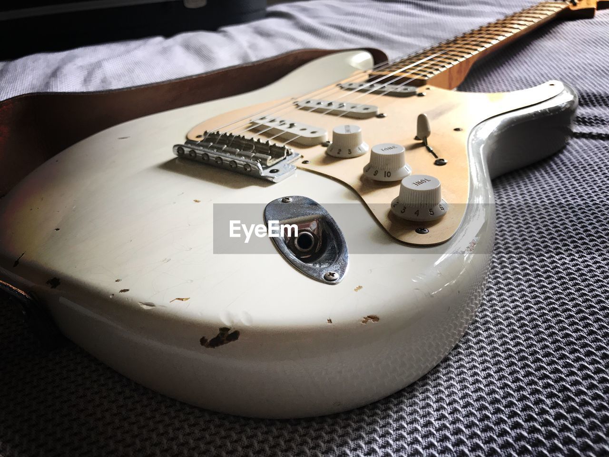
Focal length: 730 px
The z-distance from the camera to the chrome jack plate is 379 millimetres.
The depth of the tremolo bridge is 445 millimetres.
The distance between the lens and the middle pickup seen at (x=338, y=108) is 520 millimetres.
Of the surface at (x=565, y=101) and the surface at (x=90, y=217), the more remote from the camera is the surface at (x=565, y=101).
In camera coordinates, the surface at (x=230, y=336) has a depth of 325 millimetres.
